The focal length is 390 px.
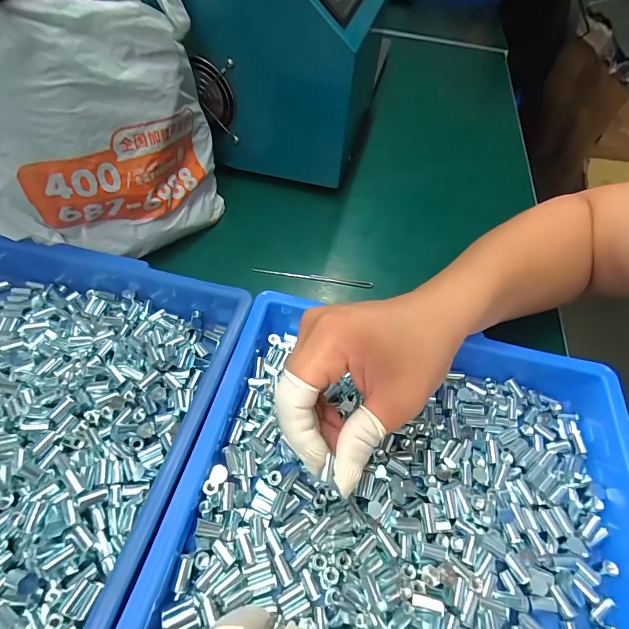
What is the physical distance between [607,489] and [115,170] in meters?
0.44

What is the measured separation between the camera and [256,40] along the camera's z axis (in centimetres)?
42.1

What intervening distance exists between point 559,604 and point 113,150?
17.43 inches

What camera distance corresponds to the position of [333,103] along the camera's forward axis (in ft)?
1.55

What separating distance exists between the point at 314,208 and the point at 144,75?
23.8 centimetres

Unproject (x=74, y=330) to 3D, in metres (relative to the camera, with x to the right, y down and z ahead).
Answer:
(-0.197, 0.013, 0.316)

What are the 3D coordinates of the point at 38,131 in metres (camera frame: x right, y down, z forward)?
(-0.192, -0.127, 0.268)

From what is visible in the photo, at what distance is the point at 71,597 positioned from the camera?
211mm

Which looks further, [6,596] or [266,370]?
[266,370]

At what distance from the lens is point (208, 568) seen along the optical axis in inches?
8.82

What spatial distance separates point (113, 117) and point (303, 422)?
0.28 m

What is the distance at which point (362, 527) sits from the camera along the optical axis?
239 millimetres

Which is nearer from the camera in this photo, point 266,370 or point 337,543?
point 337,543

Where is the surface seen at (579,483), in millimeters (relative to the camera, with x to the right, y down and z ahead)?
(187, 120, 273)

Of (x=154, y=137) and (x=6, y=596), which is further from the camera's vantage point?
(x=154, y=137)

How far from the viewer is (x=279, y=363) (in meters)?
0.32

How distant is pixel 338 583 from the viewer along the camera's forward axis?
224mm

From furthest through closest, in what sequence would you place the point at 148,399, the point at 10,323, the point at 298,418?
the point at 10,323 → the point at 148,399 → the point at 298,418

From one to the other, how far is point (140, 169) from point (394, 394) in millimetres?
283

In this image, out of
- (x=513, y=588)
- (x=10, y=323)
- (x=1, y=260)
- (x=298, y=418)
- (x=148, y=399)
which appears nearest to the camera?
(x=298, y=418)

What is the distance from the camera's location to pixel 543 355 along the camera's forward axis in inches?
12.01

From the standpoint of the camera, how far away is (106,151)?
1.009ft

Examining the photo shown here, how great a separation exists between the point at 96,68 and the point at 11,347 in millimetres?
221
